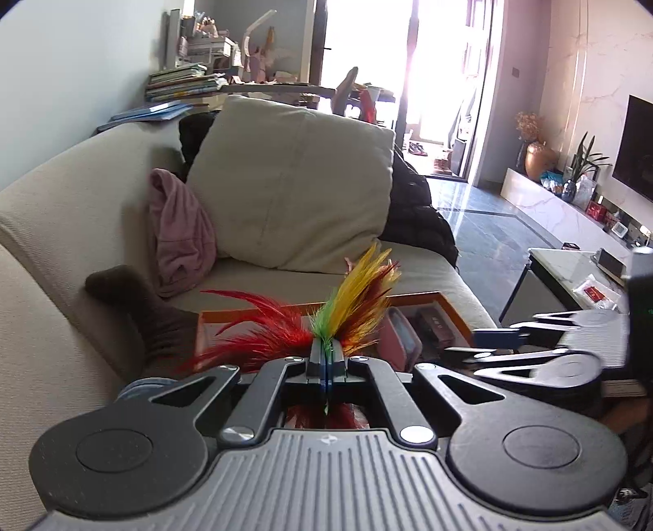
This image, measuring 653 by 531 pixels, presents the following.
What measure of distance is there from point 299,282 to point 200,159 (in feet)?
1.101

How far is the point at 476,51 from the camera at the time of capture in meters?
2.029

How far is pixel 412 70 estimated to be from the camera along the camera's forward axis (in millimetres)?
2006

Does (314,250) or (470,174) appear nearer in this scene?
(314,250)

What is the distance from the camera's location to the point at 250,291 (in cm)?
50.5

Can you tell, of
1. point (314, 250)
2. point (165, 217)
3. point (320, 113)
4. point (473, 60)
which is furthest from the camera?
point (473, 60)

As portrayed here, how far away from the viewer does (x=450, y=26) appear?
1909mm

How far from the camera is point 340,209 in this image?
1.880ft

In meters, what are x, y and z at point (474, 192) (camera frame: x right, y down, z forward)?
(1.344, -0.735, 2.477)

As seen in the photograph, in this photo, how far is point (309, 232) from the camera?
0.551 m

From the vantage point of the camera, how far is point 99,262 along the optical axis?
0.344 m

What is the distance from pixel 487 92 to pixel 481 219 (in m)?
1.286

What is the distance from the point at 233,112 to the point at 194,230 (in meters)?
0.319

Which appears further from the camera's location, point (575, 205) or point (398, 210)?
point (575, 205)

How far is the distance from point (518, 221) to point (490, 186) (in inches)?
25.03

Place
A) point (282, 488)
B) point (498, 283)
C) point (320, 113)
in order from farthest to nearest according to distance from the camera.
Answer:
point (498, 283)
point (320, 113)
point (282, 488)

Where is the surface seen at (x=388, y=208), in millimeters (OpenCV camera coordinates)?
(134, -143, 647)

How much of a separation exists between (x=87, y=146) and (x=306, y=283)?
50.7 centimetres

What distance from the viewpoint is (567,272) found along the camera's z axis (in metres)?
0.709

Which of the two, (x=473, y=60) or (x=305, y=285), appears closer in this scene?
(x=305, y=285)

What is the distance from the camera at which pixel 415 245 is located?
2.326ft

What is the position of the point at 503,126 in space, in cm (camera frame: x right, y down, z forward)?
(161.2, -134.8, 220.9)

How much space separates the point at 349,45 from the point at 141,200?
7.375 ft
